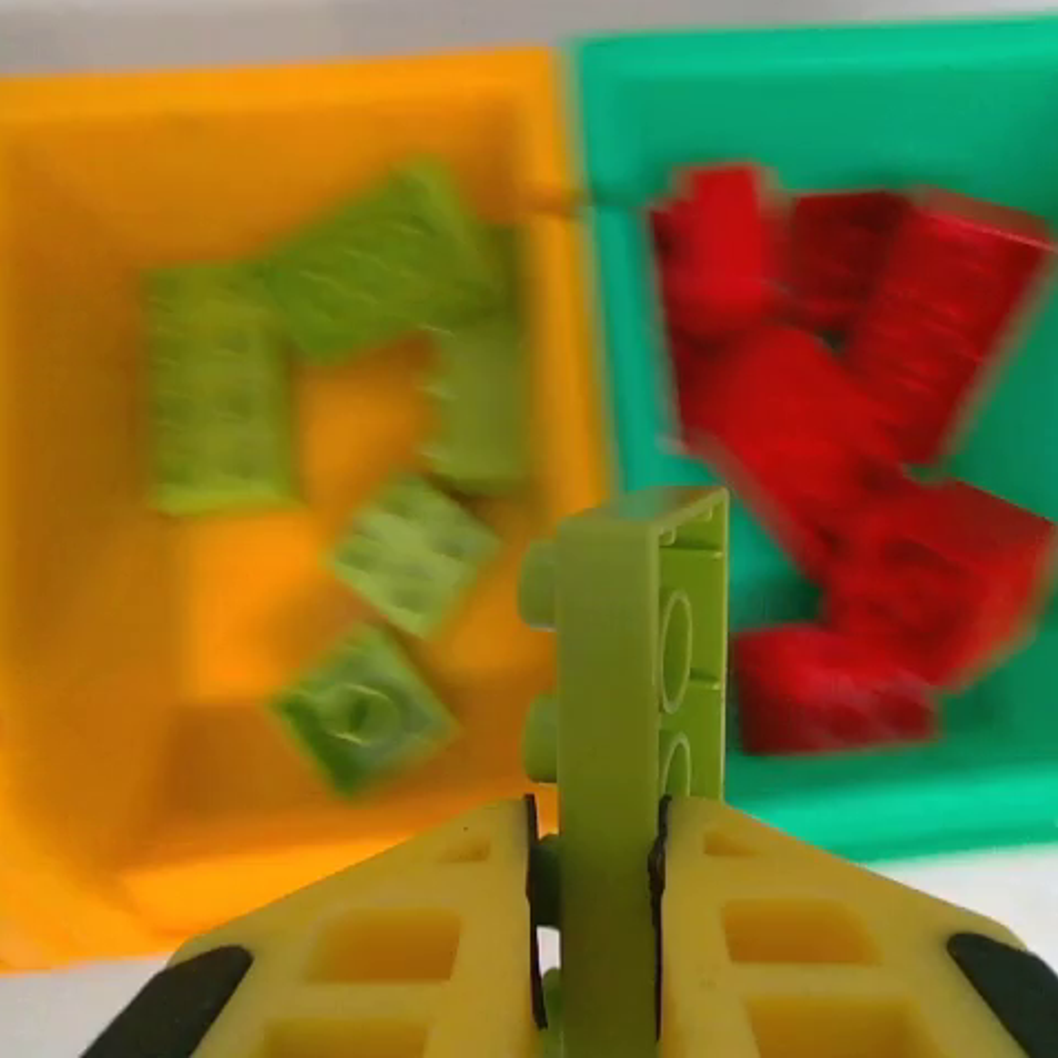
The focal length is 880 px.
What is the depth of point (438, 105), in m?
0.174
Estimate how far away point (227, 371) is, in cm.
21.7
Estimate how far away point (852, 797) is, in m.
0.189
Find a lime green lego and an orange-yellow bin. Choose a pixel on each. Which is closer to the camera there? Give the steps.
Lime green lego: at (220, 415), depth ~ 21.5 cm
Orange-yellow bin: at (112, 797), depth ~ 18.5 cm
Comparison: 18.5 < 21.5
Closer: orange-yellow bin
